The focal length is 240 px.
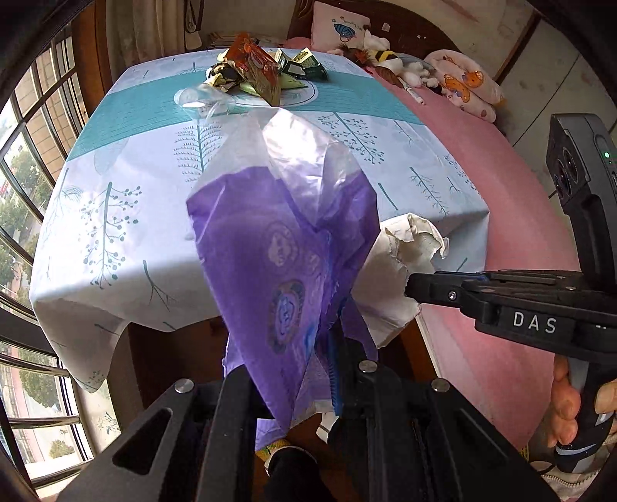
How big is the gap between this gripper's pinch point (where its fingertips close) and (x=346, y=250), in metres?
0.061

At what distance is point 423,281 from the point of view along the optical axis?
127mm

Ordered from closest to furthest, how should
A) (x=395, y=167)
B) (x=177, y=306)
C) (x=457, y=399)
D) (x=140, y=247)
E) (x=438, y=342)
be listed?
1. (x=457, y=399)
2. (x=140, y=247)
3. (x=177, y=306)
4. (x=395, y=167)
5. (x=438, y=342)

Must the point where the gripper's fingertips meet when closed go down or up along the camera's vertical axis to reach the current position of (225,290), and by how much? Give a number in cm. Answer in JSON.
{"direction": "up", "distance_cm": 2.7}

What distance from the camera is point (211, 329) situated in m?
0.748

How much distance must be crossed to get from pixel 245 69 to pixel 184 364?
0.823 metres

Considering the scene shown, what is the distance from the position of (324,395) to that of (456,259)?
408mm

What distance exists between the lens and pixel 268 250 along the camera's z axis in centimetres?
6.4

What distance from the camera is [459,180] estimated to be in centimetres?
32.6

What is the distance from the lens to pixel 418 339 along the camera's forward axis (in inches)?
25.73

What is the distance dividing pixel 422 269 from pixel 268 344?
0.115m

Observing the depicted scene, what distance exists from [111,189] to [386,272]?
0.274 metres

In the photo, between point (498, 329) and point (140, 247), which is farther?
point (140, 247)

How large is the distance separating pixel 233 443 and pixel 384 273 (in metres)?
0.112

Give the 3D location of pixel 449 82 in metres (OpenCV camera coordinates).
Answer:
(1.027, -1.289, 1.121)

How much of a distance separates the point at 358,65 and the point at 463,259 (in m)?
1.116

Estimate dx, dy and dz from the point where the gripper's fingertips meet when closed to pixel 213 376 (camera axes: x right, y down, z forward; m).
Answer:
(-0.315, 0.353, 0.553)

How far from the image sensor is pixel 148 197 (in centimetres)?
18.7

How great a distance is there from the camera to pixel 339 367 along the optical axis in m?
0.076

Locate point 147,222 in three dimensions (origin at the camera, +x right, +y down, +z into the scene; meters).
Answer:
(-0.145, -0.035, 0.177)

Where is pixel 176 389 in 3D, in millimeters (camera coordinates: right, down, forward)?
(-44, 43, 62)

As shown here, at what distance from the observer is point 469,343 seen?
0.437 meters

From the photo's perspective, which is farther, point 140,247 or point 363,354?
point 140,247

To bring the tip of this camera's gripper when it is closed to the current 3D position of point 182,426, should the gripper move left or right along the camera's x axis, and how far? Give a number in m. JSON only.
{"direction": "left", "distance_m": 0.035}

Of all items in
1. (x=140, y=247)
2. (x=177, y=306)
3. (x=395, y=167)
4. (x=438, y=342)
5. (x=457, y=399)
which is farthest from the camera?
(x=438, y=342)

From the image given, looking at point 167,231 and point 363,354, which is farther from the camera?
point 167,231

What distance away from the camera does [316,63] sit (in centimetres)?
33.5
